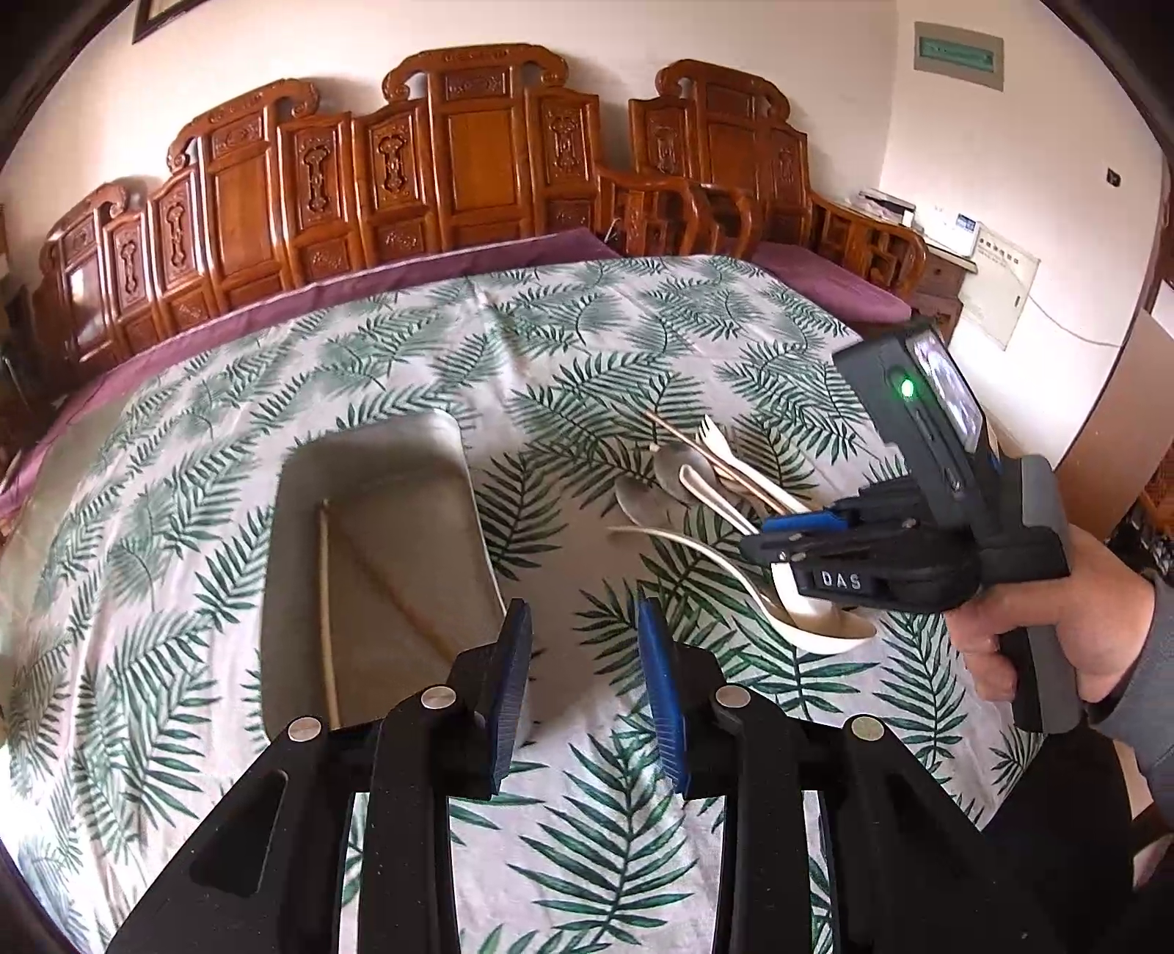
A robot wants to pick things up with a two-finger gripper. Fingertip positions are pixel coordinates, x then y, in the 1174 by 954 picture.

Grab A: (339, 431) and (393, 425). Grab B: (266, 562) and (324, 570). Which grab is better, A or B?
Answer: B

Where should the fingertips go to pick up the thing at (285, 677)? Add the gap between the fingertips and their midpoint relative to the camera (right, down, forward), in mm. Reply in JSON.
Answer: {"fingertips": [[269, 519], [331, 527]], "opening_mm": 55, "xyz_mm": [-184, 15, 246]}

